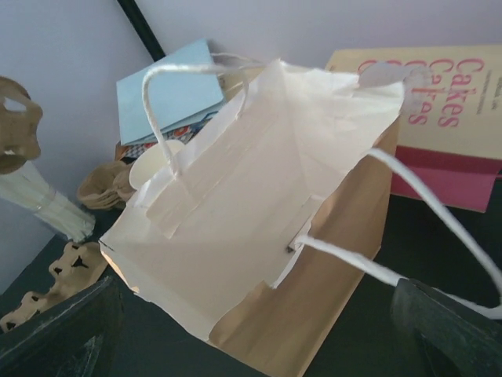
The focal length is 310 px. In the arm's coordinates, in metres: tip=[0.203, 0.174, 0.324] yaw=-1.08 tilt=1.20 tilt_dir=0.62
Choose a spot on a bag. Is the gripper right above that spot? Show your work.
Bag: pixel (201, 241)
Where the gripper would land: below the image
Error right in the image ≈ -0.096 m
Error up in the image ≈ 0.115 m
Image right, in the arm's axes = (cos(yaw), sin(yaw)) = (cos(-1.08), sin(-1.08)) = (0.471, -0.882)
Image up, in the arm's axes = (-sin(yaw), cos(yaw)) = (0.882, 0.471)
Move = error right × image right + error up × image up = -0.096 × (0.471, -0.882) + 0.115 × (0.882, 0.471) = (0.056, 0.139) m
Target = tip + move = (0.203, 0.174) + (0.056, 0.139) = (0.259, 0.313) m
Length of the move = √(0.056² + 0.139²) = 0.150 m
Lined up (within 0.02 m)? 0.150 ≥ 0.02, so no
